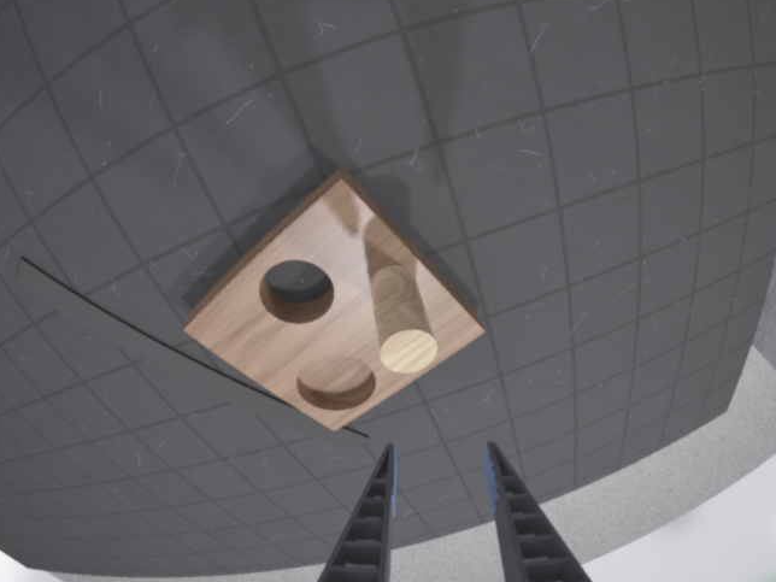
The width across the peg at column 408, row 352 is 24 mm.
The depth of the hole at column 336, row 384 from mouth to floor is 13 mm.
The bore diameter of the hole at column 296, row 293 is 40 mm.
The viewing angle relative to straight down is 34 deg.
